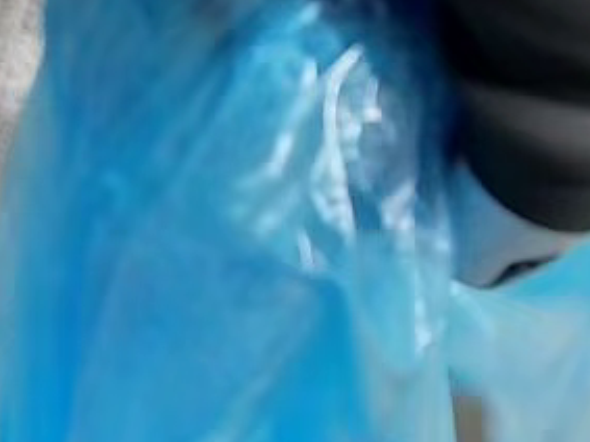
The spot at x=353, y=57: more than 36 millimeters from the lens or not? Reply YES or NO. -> YES
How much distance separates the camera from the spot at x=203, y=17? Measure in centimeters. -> approx. 6.4 centimeters
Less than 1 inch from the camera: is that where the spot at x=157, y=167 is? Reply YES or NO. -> NO
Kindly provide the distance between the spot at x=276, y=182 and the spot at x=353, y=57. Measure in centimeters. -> approx. 1.5 centimeters
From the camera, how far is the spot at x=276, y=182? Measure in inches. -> approx. 2.6 inches
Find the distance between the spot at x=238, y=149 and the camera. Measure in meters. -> approx. 0.066 meters
